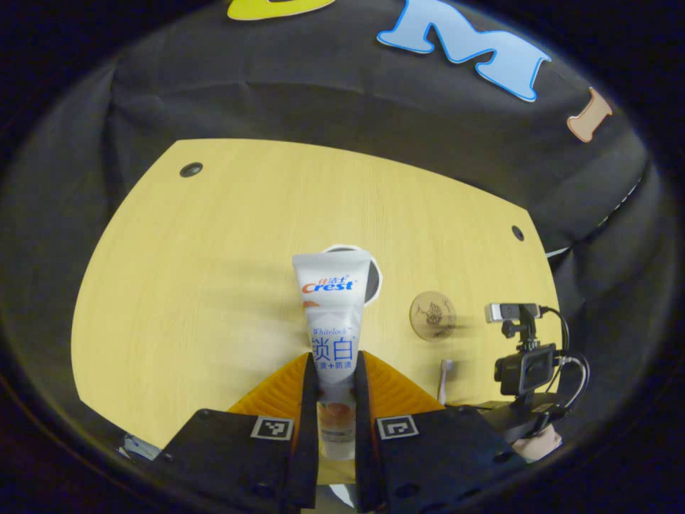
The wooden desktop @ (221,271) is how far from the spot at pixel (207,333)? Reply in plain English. About 11.9 cm apart.
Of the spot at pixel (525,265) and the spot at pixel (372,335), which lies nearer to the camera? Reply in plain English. Pretty sure it's the spot at pixel (372,335).
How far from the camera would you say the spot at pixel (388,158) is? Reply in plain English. Close to 61.0 cm.
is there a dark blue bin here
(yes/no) No.
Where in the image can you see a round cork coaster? (432,315)
